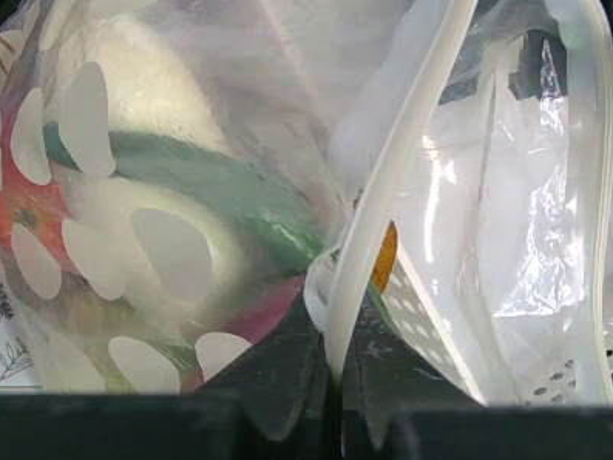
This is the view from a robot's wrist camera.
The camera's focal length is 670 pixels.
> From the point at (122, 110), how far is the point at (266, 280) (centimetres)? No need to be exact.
Best guess: 5 cm.
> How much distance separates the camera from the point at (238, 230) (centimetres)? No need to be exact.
Maybe 15 cm.
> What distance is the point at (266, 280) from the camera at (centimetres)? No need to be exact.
About 15 cm.
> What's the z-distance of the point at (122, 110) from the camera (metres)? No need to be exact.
That's 0.16 m.
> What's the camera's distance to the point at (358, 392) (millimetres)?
Approximately 82 mm.
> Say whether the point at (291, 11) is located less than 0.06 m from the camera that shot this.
no
